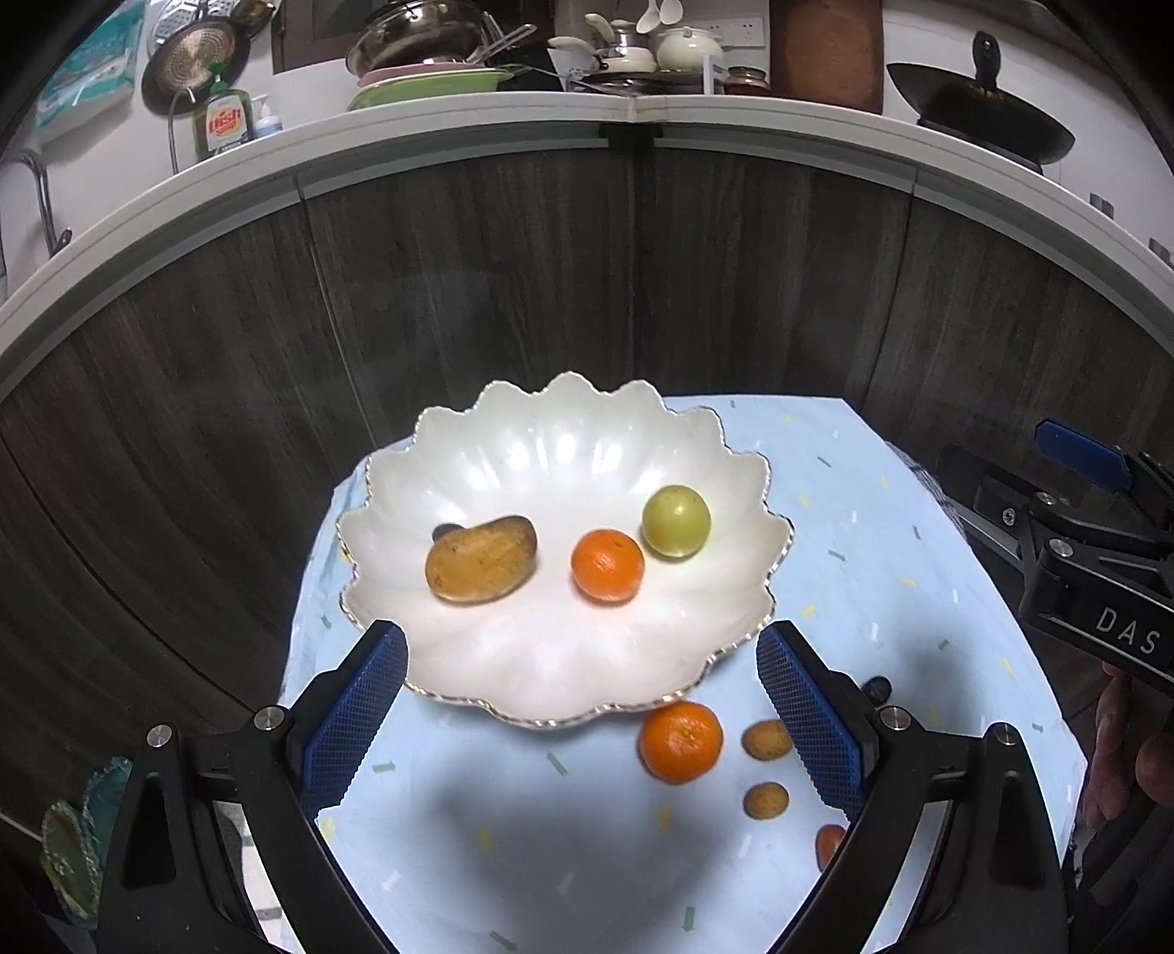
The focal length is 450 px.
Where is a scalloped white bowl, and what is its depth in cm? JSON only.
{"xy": [572, 459], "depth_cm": 37.5}
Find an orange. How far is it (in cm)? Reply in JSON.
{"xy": [682, 737], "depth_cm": 20.1}
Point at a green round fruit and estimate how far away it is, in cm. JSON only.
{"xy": [674, 525], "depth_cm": 28.9}
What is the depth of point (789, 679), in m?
0.087
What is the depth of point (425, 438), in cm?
33.5
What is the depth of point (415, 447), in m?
0.329
